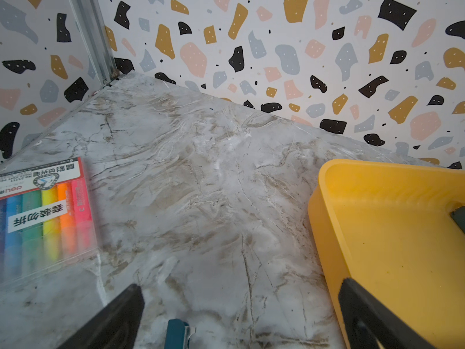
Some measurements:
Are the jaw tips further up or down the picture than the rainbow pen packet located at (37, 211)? Down
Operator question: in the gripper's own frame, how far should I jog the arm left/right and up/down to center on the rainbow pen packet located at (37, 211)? 21.6 centimeters left, then 3.4 centimeters down
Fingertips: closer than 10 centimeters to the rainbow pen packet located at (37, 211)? Nope
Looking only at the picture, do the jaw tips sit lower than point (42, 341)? Nope
